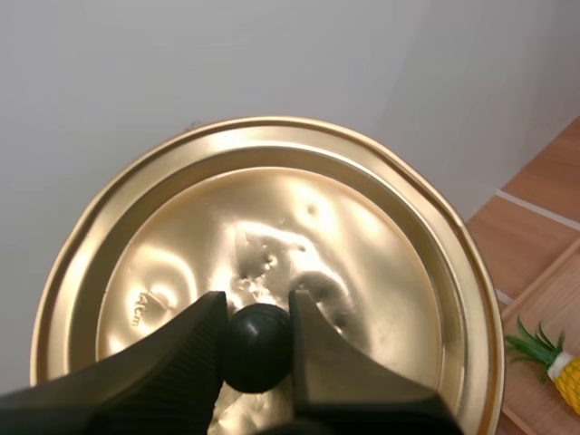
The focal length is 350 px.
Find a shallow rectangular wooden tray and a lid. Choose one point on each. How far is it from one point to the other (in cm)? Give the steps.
Shallow rectangular wooden tray: at (535, 405), depth ≈ 41.7 cm
Lid: at (256, 208), depth ≈ 14.6 cm
Difference in the image plane ≈ 37.9 cm
Depth difference = 41.7 − 14.6 = 27.1 cm
Total distance = √(difference in the image plane² + depth difference²) = √(37.9² + 27.1²) = 46.6 cm
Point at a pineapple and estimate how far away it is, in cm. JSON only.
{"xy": [563, 366], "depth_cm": 39.0}
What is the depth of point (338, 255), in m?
0.14
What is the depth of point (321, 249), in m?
0.14
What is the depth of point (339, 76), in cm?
34.5
